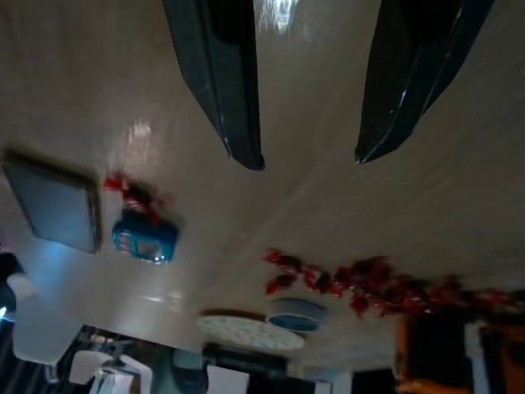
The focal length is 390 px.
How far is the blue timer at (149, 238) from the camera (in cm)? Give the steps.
Actual size ≈ 5.7 cm
Opposite edges: (113, 227), (174, 247)
Size in the image = √((174 - 113)² + (247 - 227)²) = 64 px
Distance from the camera = focal length · actual size / size in the image = 390 · 5.7 / 64 = 34.7 cm
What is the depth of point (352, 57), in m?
0.171
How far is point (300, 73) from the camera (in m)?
0.183
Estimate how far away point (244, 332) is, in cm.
67.3
